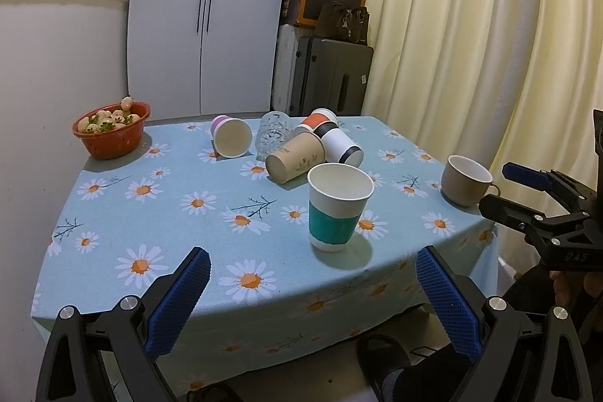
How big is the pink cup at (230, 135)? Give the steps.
Physical size: about 7.6 cm
Opposite edges: (225, 158), (235, 118)
Apparent size = sqrt((235 - 225)^2 + (158 - 118)^2) = 41 px
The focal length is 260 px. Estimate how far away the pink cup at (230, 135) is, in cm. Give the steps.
Distance = focal length * physical size / apparent size = 260 * 7.6 / 41 = 48.2 cm
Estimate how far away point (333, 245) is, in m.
0.303
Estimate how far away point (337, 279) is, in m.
0.278
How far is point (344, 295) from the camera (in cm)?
30.0
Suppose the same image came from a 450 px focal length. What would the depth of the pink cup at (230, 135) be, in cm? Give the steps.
Distance = focal length * physical size / apparent size = 450 * 7.6 / 41 = 83.4 cm
